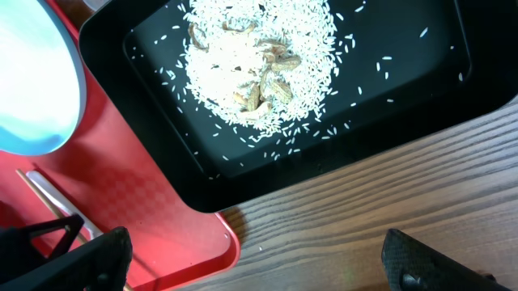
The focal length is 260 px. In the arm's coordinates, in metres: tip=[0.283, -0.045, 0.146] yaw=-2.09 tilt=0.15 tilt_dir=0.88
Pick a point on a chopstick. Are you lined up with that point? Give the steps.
Chopstick: at (45, 200)
Going straight down, the gripper lands at: (283, 117)
Offset right in the picture: about -0.304 m
Offset up in the picture: about -0.130 m
Picture right, in the arm's axes = (cos(yaw), sin(yaw)) = (cos(-2.09), sin(-2.09)) = (-0.496, -0.868)
Picture up, in the arm's axes = (-sin(yaw), cos(yaw)) = (0.868, -0.496)
Move = offset right * picture right + offset up * picture up = -0.304 * (-0.496, -0.868) + (-0.130) * (0.868, -0.496) = (0.038, 0.328) m
Target = tip + move = (0.283, -0.045) + (0.038, 0.328) = (0.321, 0.283) m
Distance to move = sqrt(0.038^2 + 0.328^2) = 0.330 m
Lined up (within 0.02 m)? 0.330 >= 0.02, so no
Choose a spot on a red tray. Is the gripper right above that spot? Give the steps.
Red tray: at (103, 170)
Going straight down, the gripper lands at: (283, 117)
Offset right in the picture: about -0.205 m
Offset up in the picture: about -0.075 m
Picture right, in the arm's axes = (cos(yaw), sin(yaw)) = (cos(-2.09), sin(-2.09)) = (-0.496, -0.868)
Picture up, in the arm's axes = (-sin(yaw), cos(yaw)) = (0.868, -0.496)
Move = offset right * picture right + offset up * picture up = -0.205 * (-0.496, -0.868) + (-0.075) * (0.868, -0.496) = (0.037, 0.215) m
Target = tip + move = (0.283, -0.045) + (0.037, 0.215) = (0.320, 0.170) m
Distance to move = sqrt(0.037^2 + 0.215^2) = 0.218 m
Lined up (within 0.02 m)? 0.218 >= 0.02, so no
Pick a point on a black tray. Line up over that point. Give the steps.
Black tray: at (470, 24)
Going straight down, the gripper lands at: (283, 117)
Offset right in the picture: about 0.127 m
Offset up in the picture: about 0.076 m
Picture right, in the arm's axes = (cos(yaw), sin(yaw)) = (cos(-2.09), sin(-2.09)) = (-0.496, -0.868)
Picture up, in the arm's axes = (-sin(yaw), cos(yaw)) = (0.868, -0.496)
Move = offset right * picture right + offset up * picture up = 0.127 * (-0.496, -0.868) + 0.076 * (0.868, -0.496) = (0.003, -0.148) m
Target = tip + move = (0.283, -0.045) + (0.003, -0.148) = (0.286, -0.193) m
Distance to move = sqrt(0.003^2 + (-0.148)^2) = 0.148 m
Lined up already (within 0.02 m)? 0.148 >= 0.02, so no
